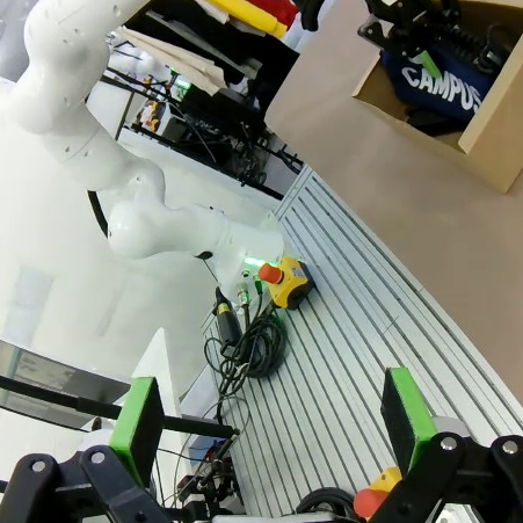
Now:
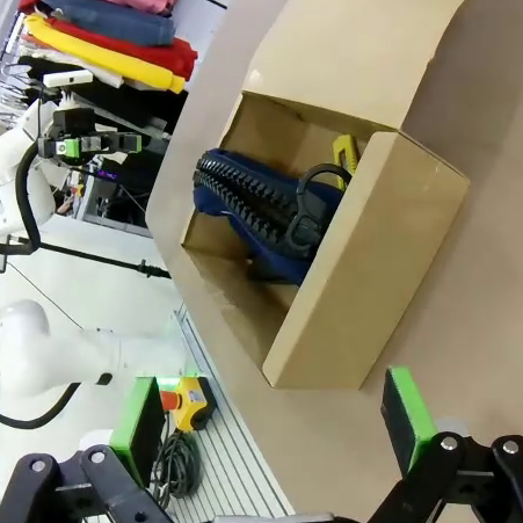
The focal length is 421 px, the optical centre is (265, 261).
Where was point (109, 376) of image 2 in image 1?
[210, 254]
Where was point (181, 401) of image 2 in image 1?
[283, 276]
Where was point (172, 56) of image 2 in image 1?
[277, 4]
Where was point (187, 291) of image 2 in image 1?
[323, 162]
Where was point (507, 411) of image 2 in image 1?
out of view
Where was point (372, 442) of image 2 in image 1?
[518, 227]
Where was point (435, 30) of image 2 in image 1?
out of view
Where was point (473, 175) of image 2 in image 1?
out of view
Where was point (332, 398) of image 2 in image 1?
[481, 204]
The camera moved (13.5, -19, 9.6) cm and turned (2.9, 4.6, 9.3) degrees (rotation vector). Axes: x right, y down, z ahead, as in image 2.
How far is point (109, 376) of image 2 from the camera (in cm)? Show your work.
In image 1: (210, 254)
Lens distortion: too large to triangulate
Depth by eye ≈ 80.0 cm
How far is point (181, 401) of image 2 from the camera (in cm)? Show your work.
In image 1: (283, 276)
Lens distortion: too large to triangulate
Depth by eye ≈ 74.8 cm
